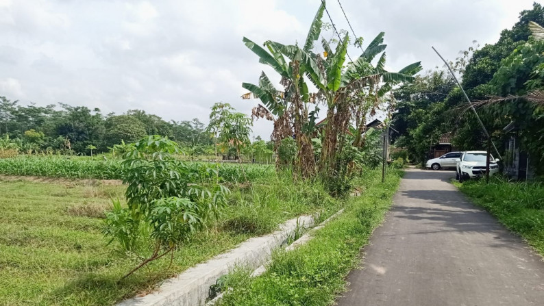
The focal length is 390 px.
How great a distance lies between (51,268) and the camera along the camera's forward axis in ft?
15.6

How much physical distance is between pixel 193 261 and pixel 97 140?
61884 millimetres

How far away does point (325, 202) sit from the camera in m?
10.7

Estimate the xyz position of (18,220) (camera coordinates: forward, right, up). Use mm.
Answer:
(7676, -5005, -1324)

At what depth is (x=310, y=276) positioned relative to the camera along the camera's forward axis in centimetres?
480

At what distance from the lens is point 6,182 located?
17312 millimetres

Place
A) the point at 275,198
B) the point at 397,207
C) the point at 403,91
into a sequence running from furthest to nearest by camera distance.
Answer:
the point at 403,91
the point at 397,207
the point at 275,198

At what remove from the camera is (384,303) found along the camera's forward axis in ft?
14.3

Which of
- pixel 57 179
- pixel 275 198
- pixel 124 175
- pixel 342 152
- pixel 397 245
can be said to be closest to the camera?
pixel 124 175

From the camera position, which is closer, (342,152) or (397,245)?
(397,245)

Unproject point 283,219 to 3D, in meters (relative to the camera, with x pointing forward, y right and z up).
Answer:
(8.20, 0.25, -1.40)

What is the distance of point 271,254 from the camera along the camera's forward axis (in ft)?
19.1

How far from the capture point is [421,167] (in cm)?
3766

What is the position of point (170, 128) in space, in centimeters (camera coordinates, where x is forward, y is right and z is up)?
(6588, -1722, 417)

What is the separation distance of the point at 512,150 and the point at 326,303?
769 inches

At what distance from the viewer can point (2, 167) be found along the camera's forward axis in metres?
21.2

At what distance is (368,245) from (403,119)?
4580 centimetres

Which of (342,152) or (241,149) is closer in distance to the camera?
(241,149)

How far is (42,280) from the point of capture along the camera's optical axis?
4324 mm

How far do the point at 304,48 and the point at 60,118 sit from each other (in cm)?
7127

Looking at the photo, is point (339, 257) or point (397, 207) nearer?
point (339, 257)

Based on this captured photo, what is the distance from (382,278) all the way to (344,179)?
26.5ft

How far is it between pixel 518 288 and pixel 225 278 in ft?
11.9
